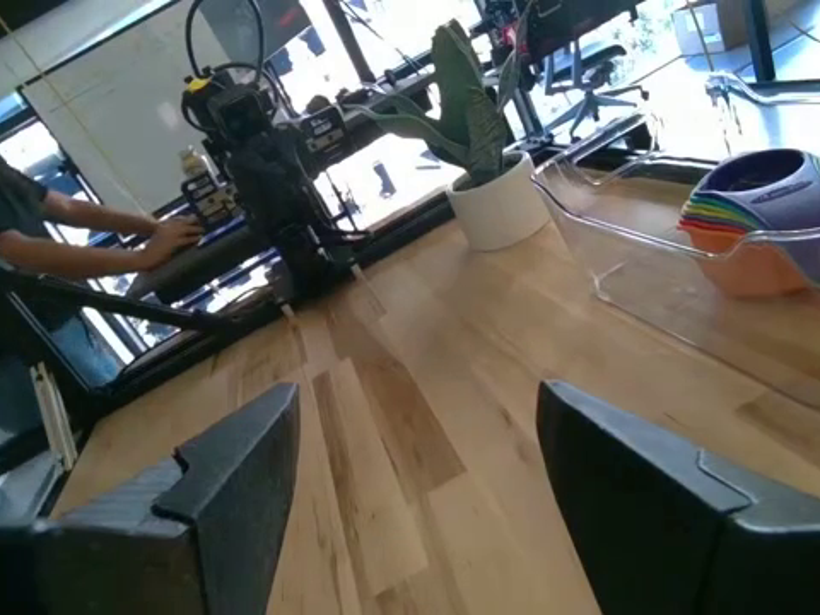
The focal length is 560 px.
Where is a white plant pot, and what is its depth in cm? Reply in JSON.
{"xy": [501, 210], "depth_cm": 58.4}
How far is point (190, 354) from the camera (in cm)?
77.1
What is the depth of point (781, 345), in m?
0.313
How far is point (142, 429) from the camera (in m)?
0.663
